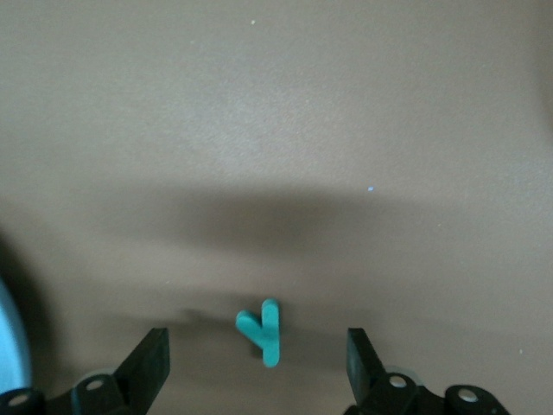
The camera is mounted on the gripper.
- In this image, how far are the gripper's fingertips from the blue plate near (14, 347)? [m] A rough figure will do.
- That's about 0.11 metres.
